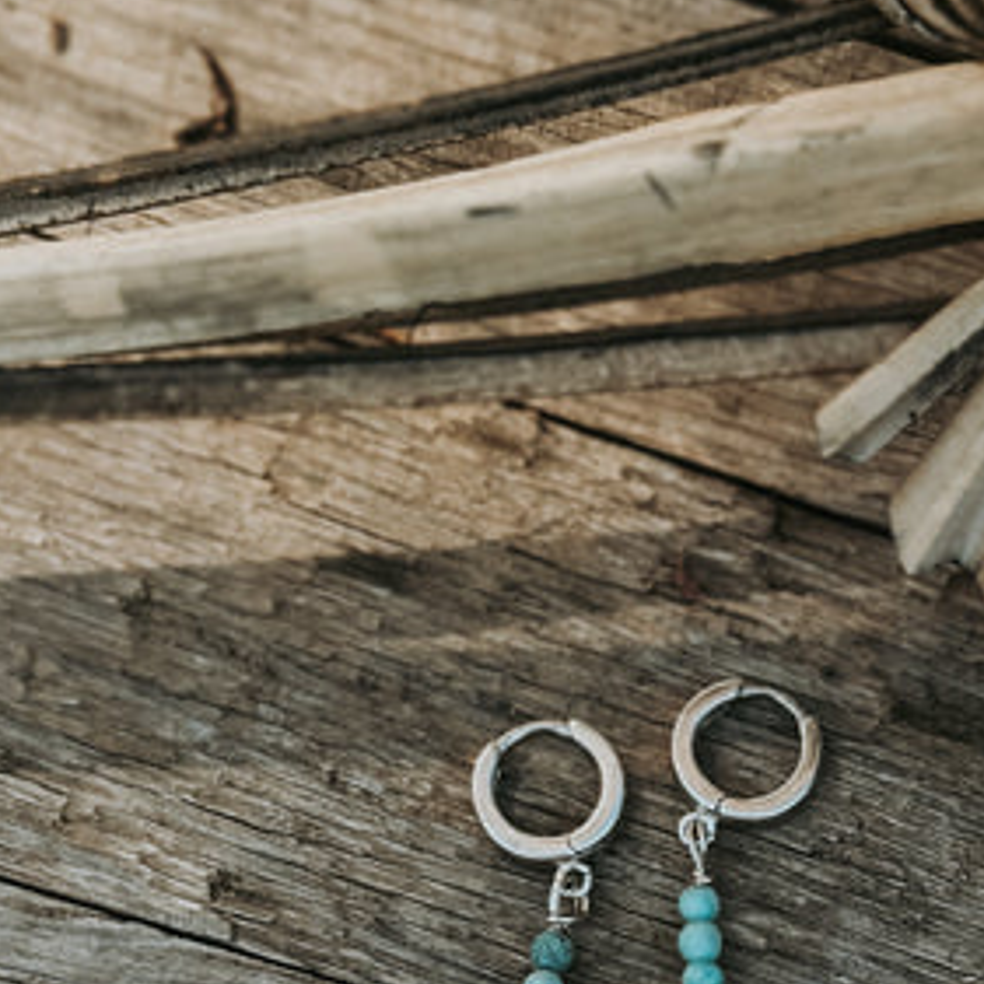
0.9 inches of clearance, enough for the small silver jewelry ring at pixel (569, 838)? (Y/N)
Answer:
Y.
